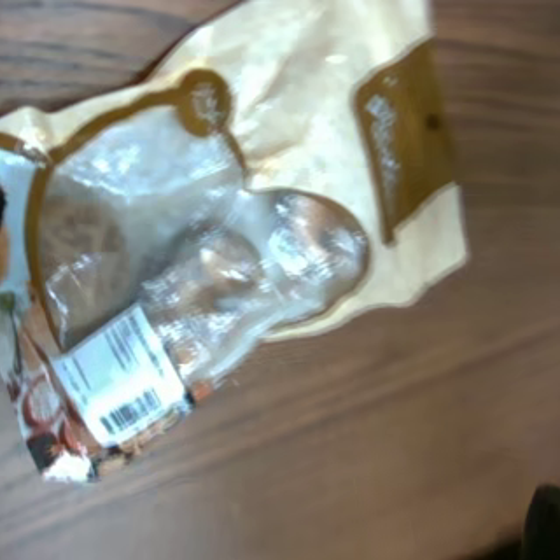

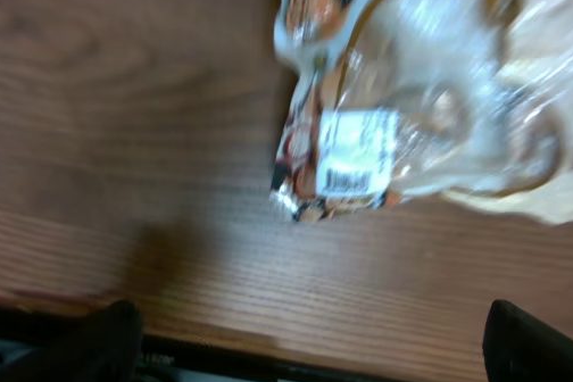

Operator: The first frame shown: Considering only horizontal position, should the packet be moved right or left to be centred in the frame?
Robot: Right.
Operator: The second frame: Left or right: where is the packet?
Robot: Right.
